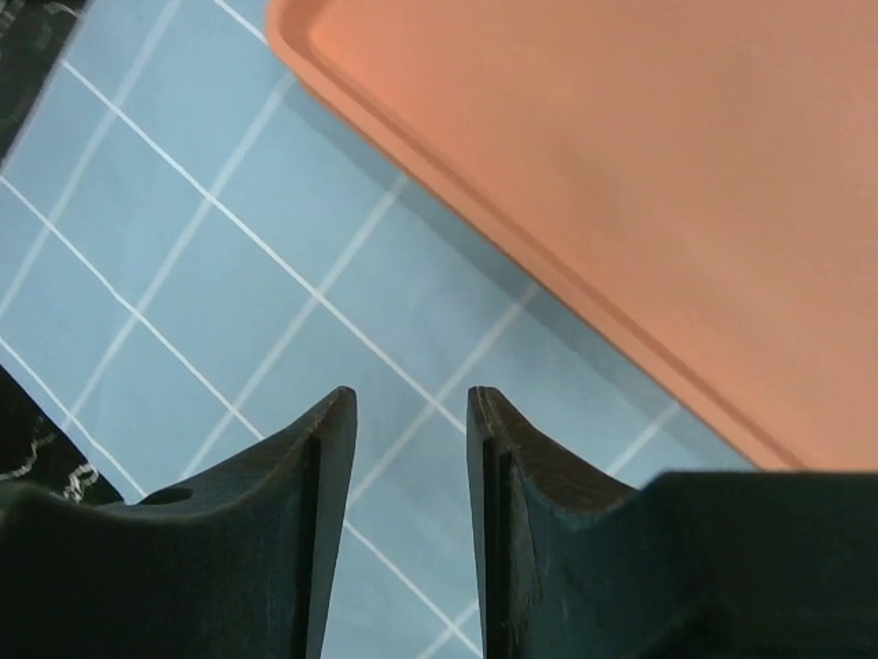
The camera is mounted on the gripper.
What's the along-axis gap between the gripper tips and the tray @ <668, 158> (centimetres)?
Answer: 11.1 centimetres.
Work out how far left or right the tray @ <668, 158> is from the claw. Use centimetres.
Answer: 10.3 centimetres right.
